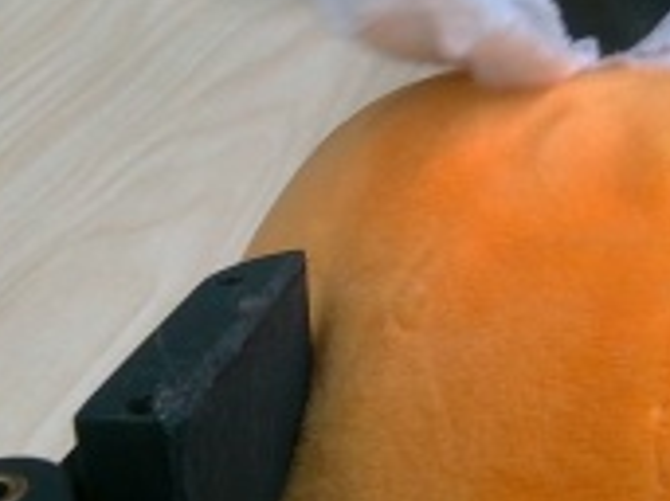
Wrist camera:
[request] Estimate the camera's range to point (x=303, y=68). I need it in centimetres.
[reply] Looks like 26.1 centimetres.
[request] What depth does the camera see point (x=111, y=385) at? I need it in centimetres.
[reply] That's 7.2 centimetres.
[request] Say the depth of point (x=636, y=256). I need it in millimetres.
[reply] Estimated at 81 millimetres.
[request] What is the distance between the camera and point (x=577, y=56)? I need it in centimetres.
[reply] Roughly 11.6 centimetres.
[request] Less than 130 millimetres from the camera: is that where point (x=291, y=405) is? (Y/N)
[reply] Y
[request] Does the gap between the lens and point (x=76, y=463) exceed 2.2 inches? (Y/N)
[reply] Y
